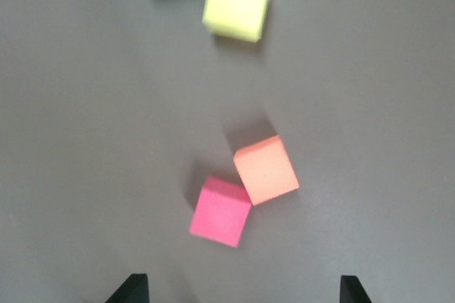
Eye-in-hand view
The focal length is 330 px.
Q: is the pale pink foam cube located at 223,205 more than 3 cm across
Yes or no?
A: Yes.
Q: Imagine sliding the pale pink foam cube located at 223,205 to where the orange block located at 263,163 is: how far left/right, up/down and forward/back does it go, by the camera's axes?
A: Right: 4.7 cm; up: 5.0 cm; back: 1.0 cm.
